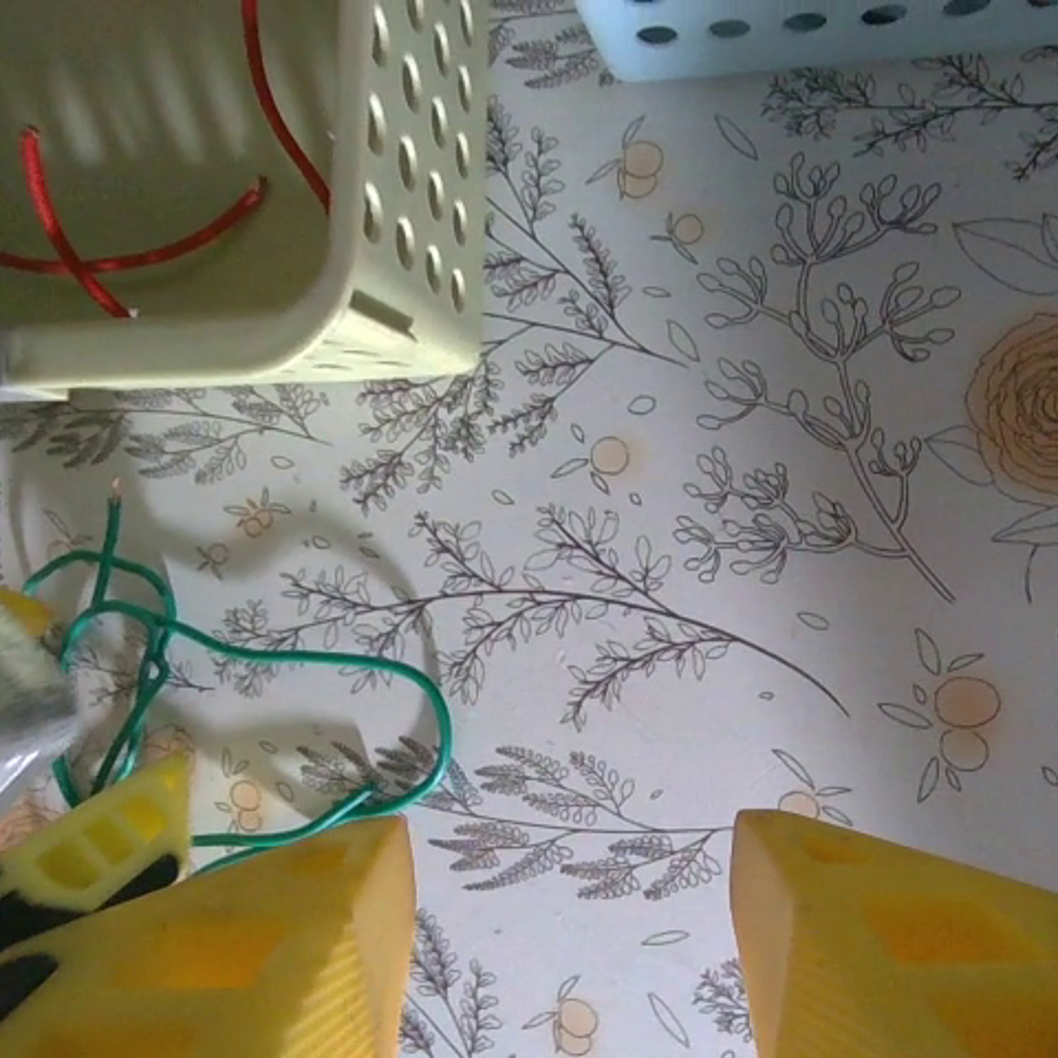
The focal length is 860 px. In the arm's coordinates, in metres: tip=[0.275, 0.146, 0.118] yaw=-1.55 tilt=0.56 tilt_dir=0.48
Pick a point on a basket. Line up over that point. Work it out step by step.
Basket: at (137, 93)
Going straight down, the gripper lands at: (692, 707)
Error right in the image ≈ -0.145 m
Error up in the image ≈ 0.163 m
Image right, in the arm's axes = (cos(yaw), sin(yaw)) = (cos(-1.55), sin(-1.55)) = (0.021, -1.000)
Image up, in the arm's axes = (-sin(yaw), cos(yaw)) = (1.000, 0.021)
Move = error right * image right + error up * image up = -0.145 * (0.021, -1.000) + 0.163 * (1.000, 0.021) = (0.160, 0.148) m
Target = tip + move = (0.275, 0.146) + (0.160, 0.148) = (0.435, 0.294) m
Length of the move = sqrt(0.160^2 + 0.148^2) = 0.218 m
Lined up before the move (within 0.02 m)? 0.218 >= 0.02, so no
